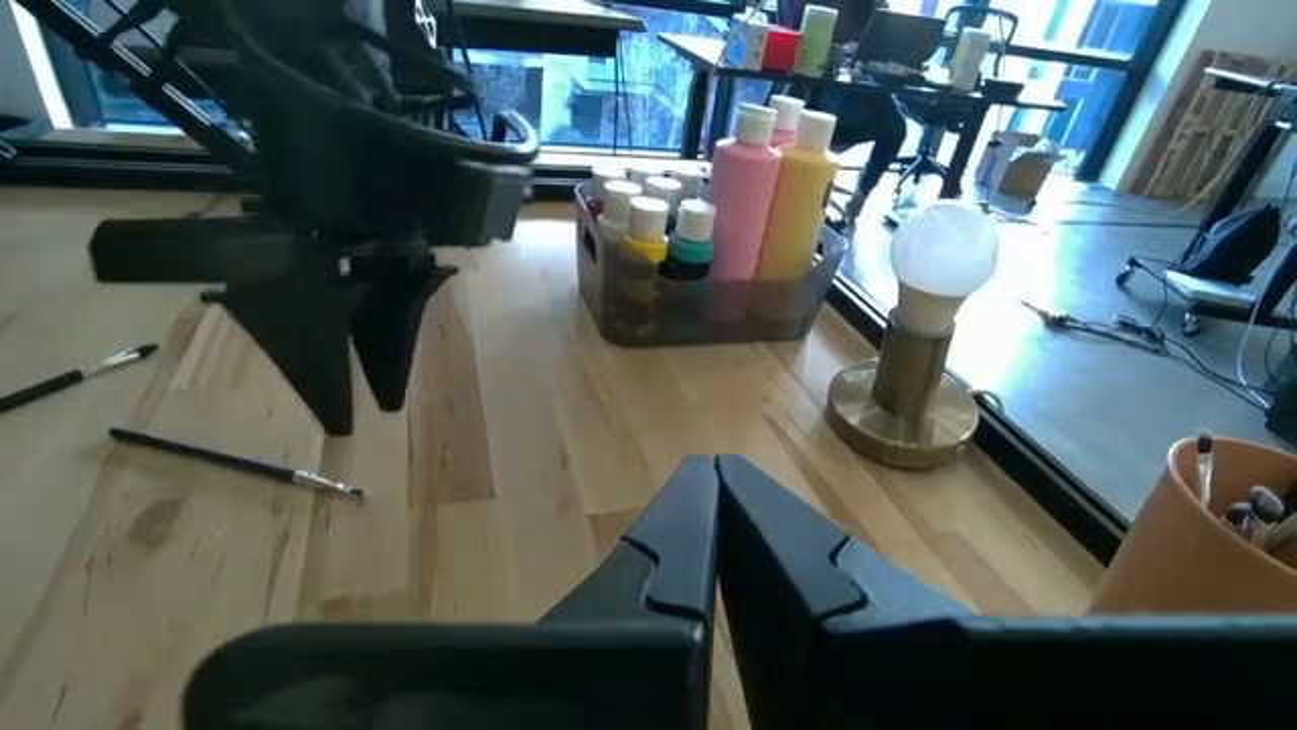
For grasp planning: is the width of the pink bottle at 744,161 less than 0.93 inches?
No.

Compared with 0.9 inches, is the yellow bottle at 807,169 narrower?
No.

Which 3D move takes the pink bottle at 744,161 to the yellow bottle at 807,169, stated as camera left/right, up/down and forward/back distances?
Right: 1.9 inches / down: 0.1 inches / forward: 0.5 inches.

